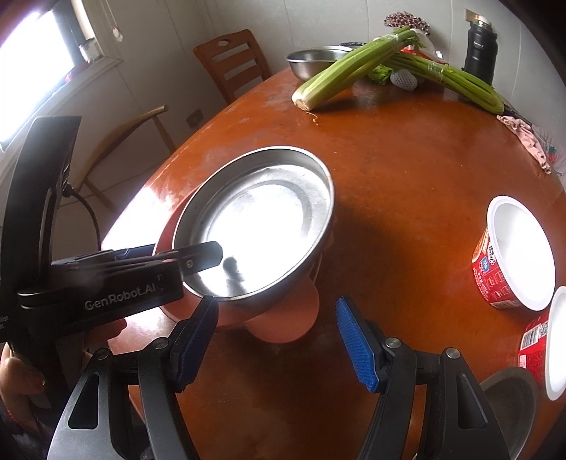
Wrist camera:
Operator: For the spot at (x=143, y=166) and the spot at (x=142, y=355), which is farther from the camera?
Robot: spot at (x=143, y=166)
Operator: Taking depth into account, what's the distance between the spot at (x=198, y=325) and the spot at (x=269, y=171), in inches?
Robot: 5.6
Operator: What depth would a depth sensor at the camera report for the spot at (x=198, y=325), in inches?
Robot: 3.4
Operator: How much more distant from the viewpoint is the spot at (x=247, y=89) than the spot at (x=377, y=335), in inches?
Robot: 37.0
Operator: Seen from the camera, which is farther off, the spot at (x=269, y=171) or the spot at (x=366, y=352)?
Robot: spot at (x=269, y=171)
